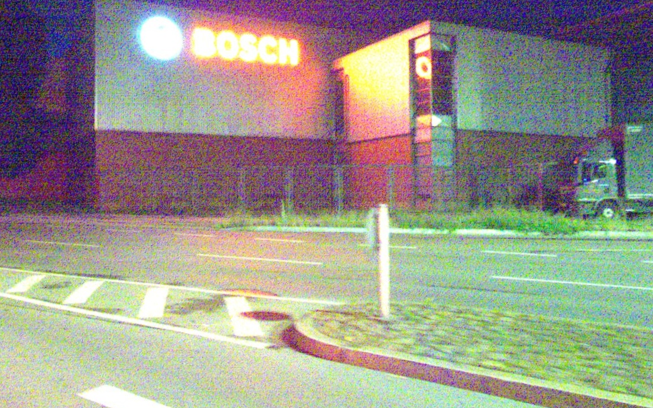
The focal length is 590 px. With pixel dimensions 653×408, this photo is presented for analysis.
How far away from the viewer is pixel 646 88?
34750 millimetres

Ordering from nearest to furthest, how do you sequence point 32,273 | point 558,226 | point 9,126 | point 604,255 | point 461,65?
point 32,273 → point 604,255 → point 558,226 → point 461,65 → point 9,126

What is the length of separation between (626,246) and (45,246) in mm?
14024

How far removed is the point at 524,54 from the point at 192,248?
25.8 metres

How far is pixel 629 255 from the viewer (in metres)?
12.6

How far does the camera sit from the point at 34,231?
18.5 m

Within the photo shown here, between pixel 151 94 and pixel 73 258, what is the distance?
2266 centimetres

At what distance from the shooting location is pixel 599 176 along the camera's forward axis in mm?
25214

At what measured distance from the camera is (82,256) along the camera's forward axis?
11963 mm

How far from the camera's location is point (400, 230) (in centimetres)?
1815

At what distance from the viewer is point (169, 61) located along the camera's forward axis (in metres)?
33.2

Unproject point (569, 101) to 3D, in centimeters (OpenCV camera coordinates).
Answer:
(1399, -578, 3504)

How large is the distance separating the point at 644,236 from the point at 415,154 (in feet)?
48.9

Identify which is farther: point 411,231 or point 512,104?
point 512,104

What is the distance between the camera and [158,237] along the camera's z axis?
16772 mm

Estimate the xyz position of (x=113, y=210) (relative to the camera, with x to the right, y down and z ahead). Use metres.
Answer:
(-11.81, 0.36, 31.84)

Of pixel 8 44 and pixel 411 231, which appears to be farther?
pixel 8 44

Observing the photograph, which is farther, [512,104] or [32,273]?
[512,104]

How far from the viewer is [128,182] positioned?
32.2 m

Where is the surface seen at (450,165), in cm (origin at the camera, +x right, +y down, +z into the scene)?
(635, -196, 3107)

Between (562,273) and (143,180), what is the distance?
88.2ft

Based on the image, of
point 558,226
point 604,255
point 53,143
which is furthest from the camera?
point 53,143

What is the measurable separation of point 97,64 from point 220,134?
7969 mm
